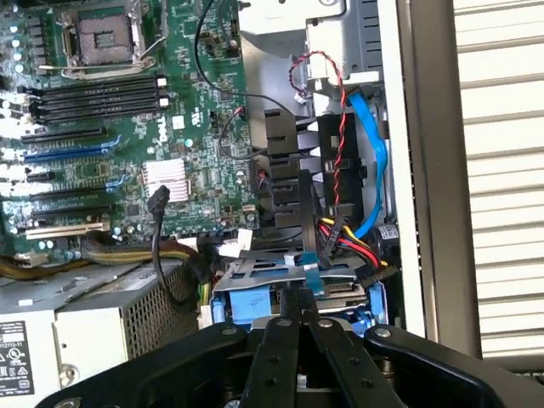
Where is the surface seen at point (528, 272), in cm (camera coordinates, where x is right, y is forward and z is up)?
(29.0, 37.3, -7.3)

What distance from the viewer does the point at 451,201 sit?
200 mm

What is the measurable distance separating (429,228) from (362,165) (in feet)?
0.275

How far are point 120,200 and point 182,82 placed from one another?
144mm

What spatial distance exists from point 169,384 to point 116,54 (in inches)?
14.48

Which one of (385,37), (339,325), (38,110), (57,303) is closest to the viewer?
(339,325)

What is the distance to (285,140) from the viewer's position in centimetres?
27.8

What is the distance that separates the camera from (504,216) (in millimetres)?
372

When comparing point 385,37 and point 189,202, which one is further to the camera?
point 189,202

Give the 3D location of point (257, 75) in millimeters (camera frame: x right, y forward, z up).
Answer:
(-15, 363, 144)

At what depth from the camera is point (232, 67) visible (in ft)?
1.159

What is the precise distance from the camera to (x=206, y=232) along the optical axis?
35.8 cm

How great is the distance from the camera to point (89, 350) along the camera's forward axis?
219mm

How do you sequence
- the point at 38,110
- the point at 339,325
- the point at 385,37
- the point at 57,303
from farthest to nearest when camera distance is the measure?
the point at 38,110, the point at 57,303, the point at 385,37, the point at 339,325

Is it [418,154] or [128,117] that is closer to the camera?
[418,154]

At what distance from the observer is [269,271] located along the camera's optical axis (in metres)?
0.268

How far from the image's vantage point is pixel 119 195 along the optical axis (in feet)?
1.197

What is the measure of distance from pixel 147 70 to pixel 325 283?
0.290 meters

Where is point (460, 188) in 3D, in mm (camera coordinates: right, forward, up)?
(114, 201, 12)

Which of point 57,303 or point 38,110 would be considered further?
point 38,110

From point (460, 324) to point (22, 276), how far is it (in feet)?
1.191

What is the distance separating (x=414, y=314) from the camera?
205 mm

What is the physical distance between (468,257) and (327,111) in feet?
0.484
